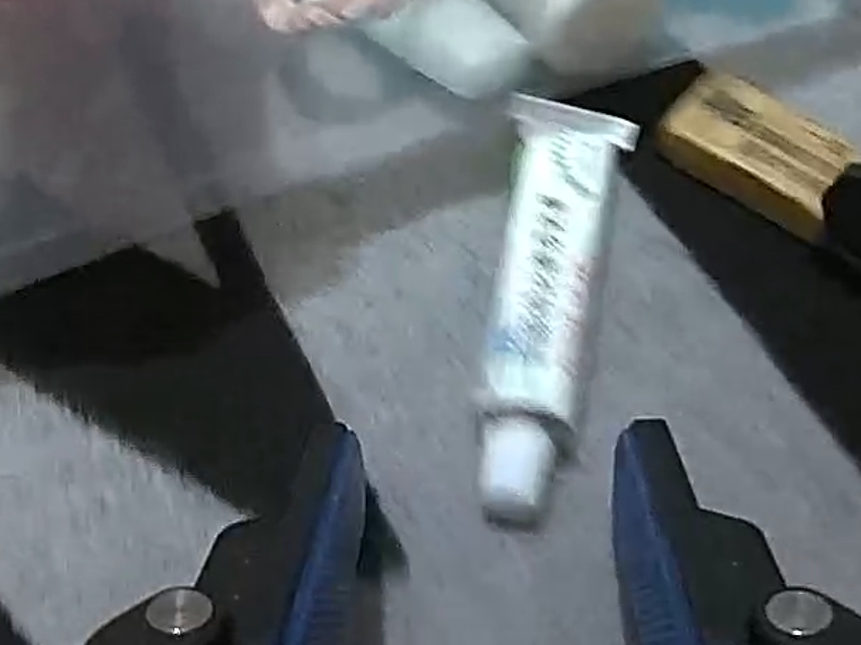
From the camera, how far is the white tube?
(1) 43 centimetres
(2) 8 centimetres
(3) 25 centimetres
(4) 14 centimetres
(4)
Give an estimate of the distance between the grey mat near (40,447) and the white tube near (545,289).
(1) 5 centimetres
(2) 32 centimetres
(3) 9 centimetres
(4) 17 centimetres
(3)
